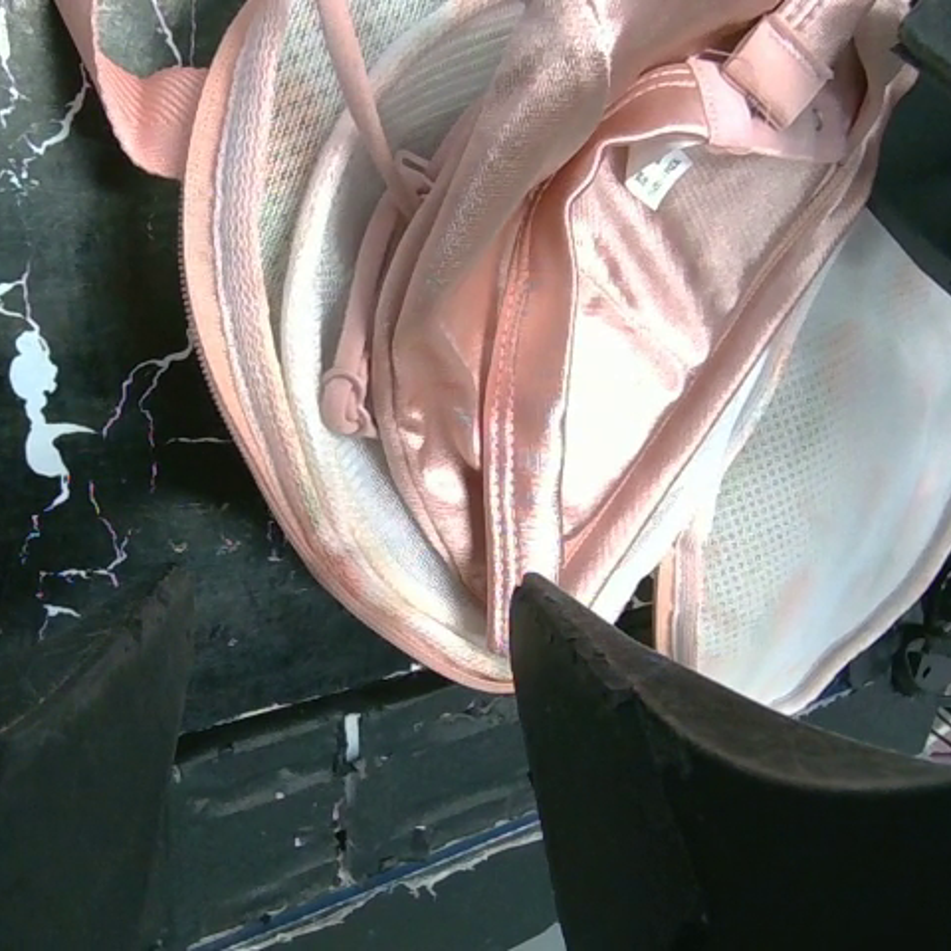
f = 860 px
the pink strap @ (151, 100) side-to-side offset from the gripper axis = 3.4 cm left.
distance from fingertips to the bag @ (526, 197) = 7.9 cm.
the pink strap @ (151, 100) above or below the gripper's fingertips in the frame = Above.
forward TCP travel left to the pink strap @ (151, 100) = 6.4 cm.
